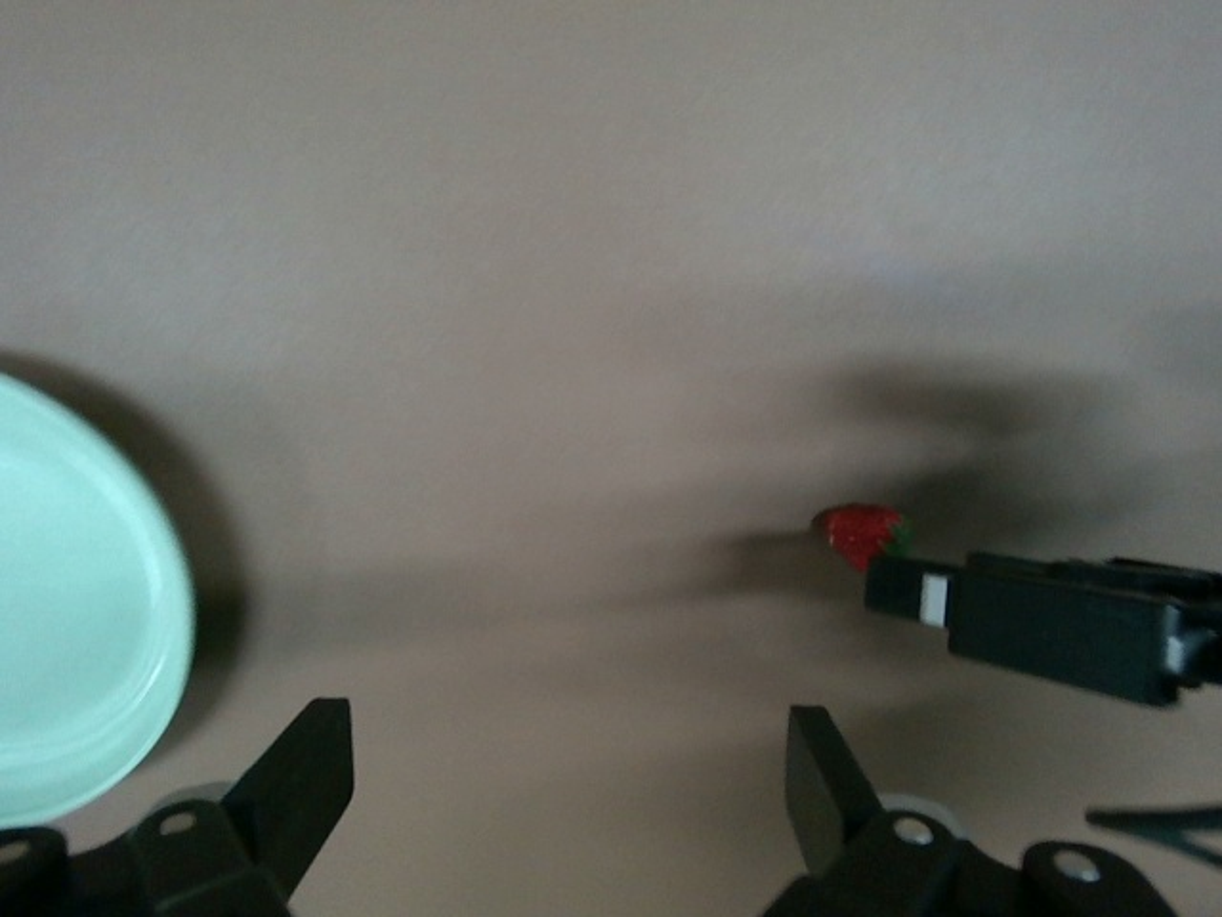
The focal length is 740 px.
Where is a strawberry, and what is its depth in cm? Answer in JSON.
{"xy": [860, 530], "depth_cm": 30.3}
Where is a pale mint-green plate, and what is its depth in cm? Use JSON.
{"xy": [96, 583], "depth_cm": 30.6}
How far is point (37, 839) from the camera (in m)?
0.10
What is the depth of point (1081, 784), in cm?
37.9
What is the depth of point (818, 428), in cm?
32.6
